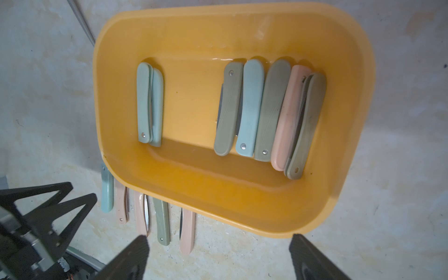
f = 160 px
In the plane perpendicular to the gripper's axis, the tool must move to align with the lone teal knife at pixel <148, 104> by 9.6 centimetres left and 4.1 centimetres up.
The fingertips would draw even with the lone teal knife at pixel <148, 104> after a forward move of 14.3 centimetres.
